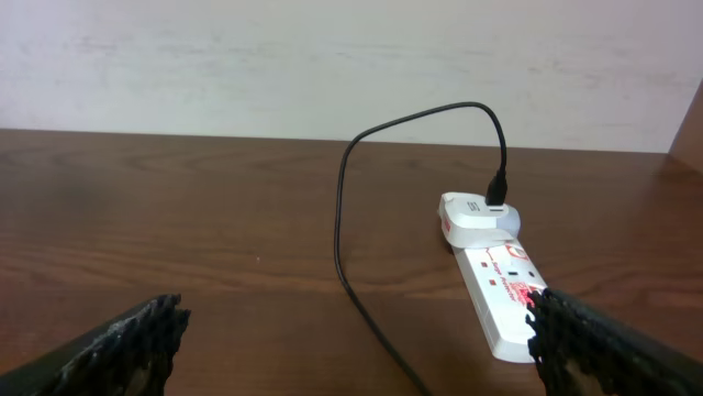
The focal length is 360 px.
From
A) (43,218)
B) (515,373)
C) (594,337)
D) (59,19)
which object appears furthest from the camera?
(59,19)

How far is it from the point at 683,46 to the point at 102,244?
0.835 m

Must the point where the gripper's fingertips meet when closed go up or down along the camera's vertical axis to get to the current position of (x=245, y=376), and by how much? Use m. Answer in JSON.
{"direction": "down", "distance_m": 0.093}

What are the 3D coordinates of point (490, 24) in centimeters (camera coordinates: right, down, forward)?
(21.2, -25.5, 52.7)

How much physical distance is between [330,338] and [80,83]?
591mm

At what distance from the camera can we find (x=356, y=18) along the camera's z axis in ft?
1.718

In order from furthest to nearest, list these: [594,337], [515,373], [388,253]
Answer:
[388,253]
[515,373]
[594,337]

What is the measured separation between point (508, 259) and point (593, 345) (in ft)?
0.922

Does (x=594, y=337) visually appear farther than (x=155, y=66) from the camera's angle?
No

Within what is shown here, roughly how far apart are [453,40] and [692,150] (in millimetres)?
436

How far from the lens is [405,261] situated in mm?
358

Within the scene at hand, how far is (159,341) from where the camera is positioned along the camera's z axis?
0.291 feet

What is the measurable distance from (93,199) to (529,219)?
1.764 feet

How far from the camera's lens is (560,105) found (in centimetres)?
58.9

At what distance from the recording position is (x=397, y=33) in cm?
53.5

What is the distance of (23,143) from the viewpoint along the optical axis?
57.6 cm

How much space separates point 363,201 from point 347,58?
244 mm

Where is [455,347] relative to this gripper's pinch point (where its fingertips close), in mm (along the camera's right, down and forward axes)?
(83, 82, 181)

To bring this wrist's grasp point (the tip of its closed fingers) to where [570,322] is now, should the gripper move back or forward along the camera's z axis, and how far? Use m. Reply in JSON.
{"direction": "back", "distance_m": 0.018}

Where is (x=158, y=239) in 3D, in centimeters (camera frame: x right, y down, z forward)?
(-20.2, 4.6, 37.8)

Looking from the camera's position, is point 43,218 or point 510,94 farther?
point 510,94

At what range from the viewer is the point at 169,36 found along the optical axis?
53.8 centimetres

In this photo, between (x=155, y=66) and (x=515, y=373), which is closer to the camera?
(x=515, y=373)

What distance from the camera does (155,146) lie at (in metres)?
0.573

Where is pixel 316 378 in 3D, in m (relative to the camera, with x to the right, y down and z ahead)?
(-0.022, 0.129, 0.251)

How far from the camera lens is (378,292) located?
0.321 metres

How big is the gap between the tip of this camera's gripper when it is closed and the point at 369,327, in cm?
20.8
